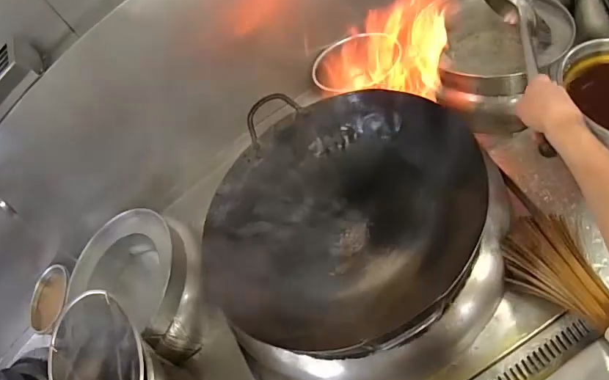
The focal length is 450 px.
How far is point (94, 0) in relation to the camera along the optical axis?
866 millimetres

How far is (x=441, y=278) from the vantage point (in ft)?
1.785

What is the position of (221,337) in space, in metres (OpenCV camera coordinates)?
(-0.167, 0.275, 0.829)

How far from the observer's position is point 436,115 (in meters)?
0.659

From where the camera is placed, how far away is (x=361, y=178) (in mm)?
745

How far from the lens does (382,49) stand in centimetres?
71.7

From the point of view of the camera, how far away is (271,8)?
962 millimetres

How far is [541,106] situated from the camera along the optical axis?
0.454 meters

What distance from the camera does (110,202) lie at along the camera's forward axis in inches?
38.84

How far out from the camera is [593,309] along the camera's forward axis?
504 millimetres

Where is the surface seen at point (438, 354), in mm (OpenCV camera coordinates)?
(212, 263, 665)
